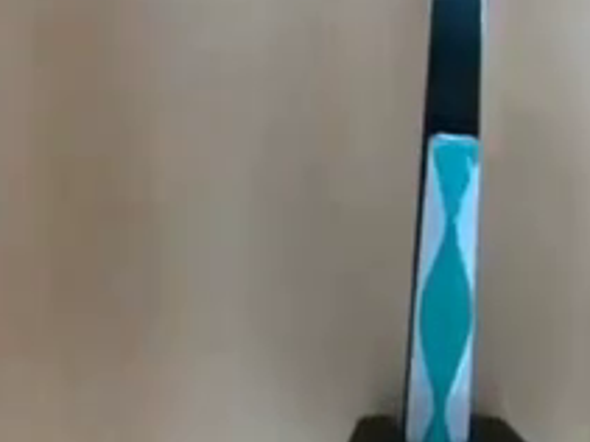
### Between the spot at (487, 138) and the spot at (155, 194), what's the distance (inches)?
Roughly 1.4 inches

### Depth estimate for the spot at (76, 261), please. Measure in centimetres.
Roughly 10.3 centimetres

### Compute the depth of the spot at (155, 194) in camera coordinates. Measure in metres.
Roughly 0.100 metres

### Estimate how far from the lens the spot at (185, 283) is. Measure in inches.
Roughly 4.0 inches

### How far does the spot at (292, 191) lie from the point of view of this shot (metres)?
Roughly 0.098 metres

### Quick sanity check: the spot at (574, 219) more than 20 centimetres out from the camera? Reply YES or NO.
NO

